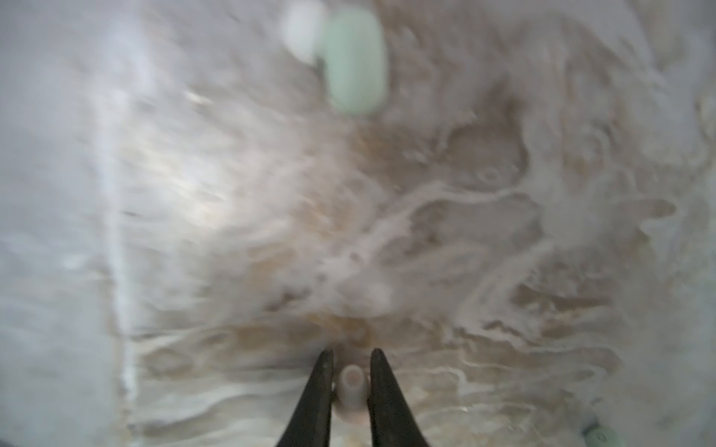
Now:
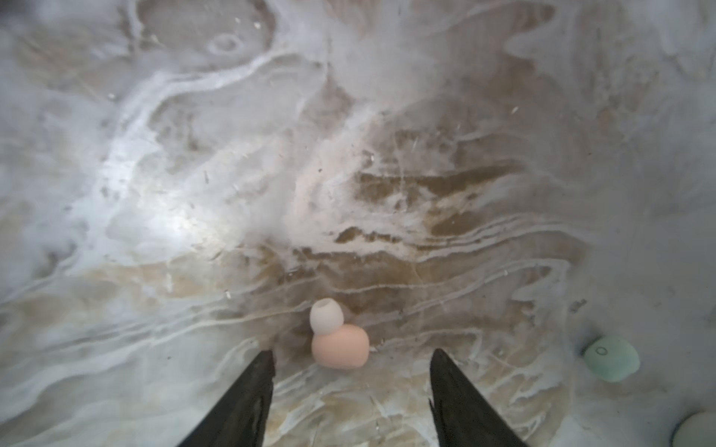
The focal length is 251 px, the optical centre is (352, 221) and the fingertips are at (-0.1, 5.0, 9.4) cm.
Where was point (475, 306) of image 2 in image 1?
[541, 390]
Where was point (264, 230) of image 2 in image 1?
[443, 310]
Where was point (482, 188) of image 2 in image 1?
[584, 311]
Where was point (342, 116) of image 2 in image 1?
[531, 243]
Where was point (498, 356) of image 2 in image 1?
[536, 427]
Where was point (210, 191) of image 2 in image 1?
[425, 274]
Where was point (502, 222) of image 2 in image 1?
[583, 337]
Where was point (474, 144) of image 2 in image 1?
[594, 282]
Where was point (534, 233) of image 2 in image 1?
[596, 348]
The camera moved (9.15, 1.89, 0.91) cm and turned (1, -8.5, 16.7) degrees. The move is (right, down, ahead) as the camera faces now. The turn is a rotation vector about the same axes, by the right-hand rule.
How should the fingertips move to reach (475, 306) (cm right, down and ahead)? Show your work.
In image 1: (541, 390)
Lens distortion: small
With the camera's turn undone = (541, 390) rotated by (-1, 8.5, -16.7) degrees = (661, 345)
Shift in x = 661 - 475 = 186 px
Pixels from centre = 661 - 352 = 309 px
Depth = (focal length · move right - pixels from centre · move ahead) / shift = (251 · 9.15 - 309 · 0.91) / 186 = (2296.65 - 281.19) / 186 = 2015.46 / 186 = 10.8 cm
Right of the camera ≈ 5.4 cm
Down from the camera ≈ 3.5 cm
From the fingertips = (right, down, depth) - fingertips = (5.4, 3.5, 10.8) - (-0.1, 5.0, 9.4) = (5.5, -1.5, 1.4) cm
Between the fingers? no
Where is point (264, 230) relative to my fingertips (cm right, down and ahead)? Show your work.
In image 1: (443, 310)
Lens distortion: small
With the camera's turn undone = (443, 310) rotated by (-1, 8.5, -16.7) degrees = (513, 284)
Shift in x = 513 - 264 = 249 px
Pixels from centre = 513 - 352 = 161 px
Depth = (focal length · move right - pixels from centre · move ahead) / shift = (251 · 9.15 - 161 · 0.91) / 249 = (2296.65 - 146.51) / 249 = 2150.14 / 249 = 8.6 cm
Right of the camera = (x - centre x) · depth / focal length = (264 - 352) · 8.6 / 251 = -3.0 cm
Down from the camera = (y - centre y) · depth / focal length = (230 - 221) · 8.6 / 251 = 0.3 cm
From the fingertips = (right, down, depth) - fingertips = (-3.0, 0.3, 8.6) - (-0.1, 5.0, 9.4) = (-2.9, -4.7, -0.8) cm
Between the fingers? no
